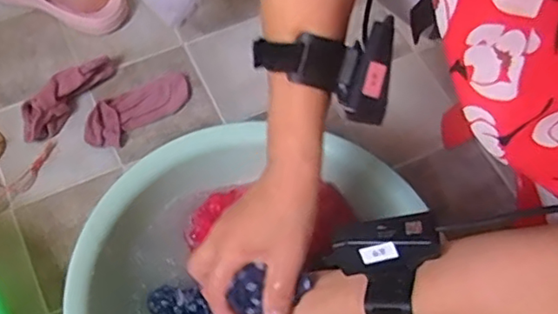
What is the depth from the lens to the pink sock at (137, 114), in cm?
79.2
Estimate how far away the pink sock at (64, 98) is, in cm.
79.2
